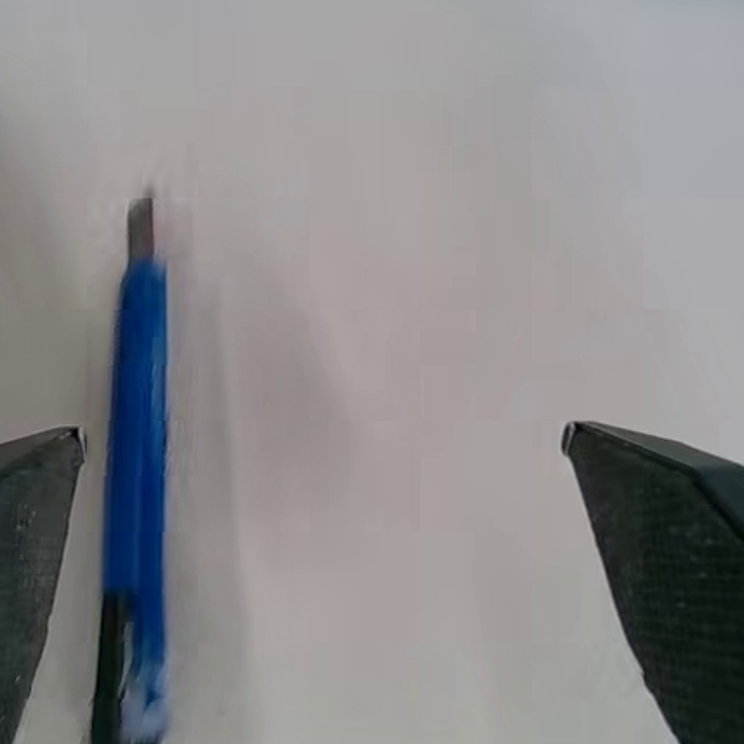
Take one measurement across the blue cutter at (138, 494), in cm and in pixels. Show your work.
Actual span ≈ 1.4 cm
Endpoints: (104, 494), (165, 494)
Span in the image = 165 - 104 = 61 px
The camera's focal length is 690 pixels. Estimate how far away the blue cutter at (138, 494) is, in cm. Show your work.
Distance from the camera = focal length · actual span / span in the image = 690 · 1.4 / 61 = 15.8 cm
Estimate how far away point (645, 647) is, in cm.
8.0
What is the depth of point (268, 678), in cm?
15.3
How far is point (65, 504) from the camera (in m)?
0.10
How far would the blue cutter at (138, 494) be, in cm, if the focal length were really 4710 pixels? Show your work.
Distance from the camera = focal length · actual span / span in the image = 4710 · 1.4 / 61 = 108.1 cm
